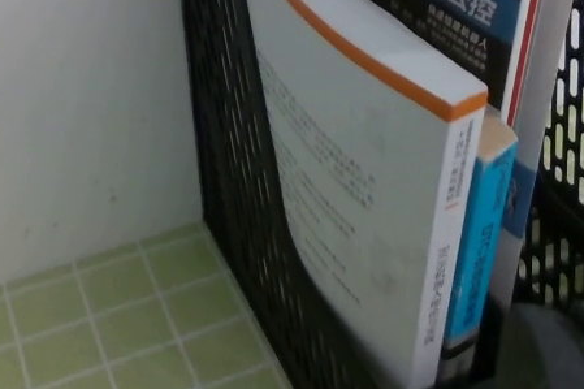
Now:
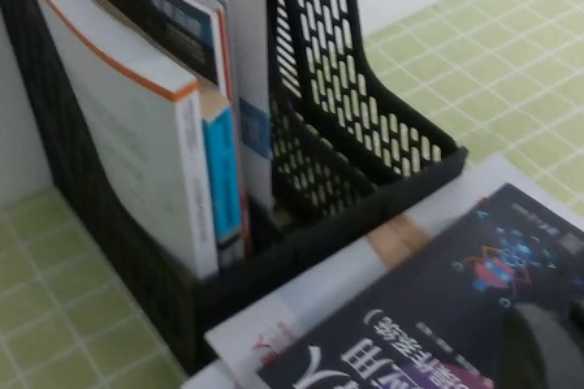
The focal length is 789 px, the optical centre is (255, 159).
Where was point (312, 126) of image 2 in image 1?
[538, 201]
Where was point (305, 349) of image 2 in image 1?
out of view
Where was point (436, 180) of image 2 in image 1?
out of view
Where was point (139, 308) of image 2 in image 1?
out of view
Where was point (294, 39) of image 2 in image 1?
hidden
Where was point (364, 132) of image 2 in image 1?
out of view
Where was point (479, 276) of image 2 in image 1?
out of view
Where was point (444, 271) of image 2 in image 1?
out of view
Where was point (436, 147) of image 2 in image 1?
out of view
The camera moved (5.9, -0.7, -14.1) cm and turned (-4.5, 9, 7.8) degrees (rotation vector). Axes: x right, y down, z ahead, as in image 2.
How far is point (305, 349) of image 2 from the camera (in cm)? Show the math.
In image 1: out of view, so can't triangulate
Depth ≈ 49.2 cm
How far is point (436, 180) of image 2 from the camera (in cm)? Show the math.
In image 1: out of view, so can't triangulate
Depth ≈ 62.1 cm
